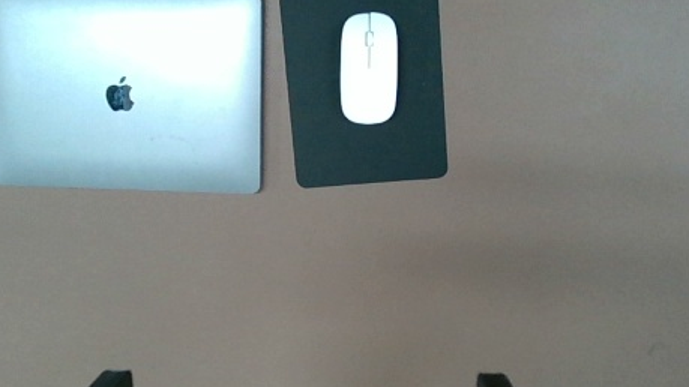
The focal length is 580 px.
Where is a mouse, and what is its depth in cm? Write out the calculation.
Pixel: (368, 45)
Edges: (369, 12), (369, 123)
Size in pixels = 123 - 12 = 111 px
Real size ≈ 11.3 cm
Depth = focal length × real size / size in pixels = 580 × 11.3 / 111 = 59.0 cm
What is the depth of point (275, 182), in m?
0.638
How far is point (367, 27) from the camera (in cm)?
59.4
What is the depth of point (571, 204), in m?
0.634
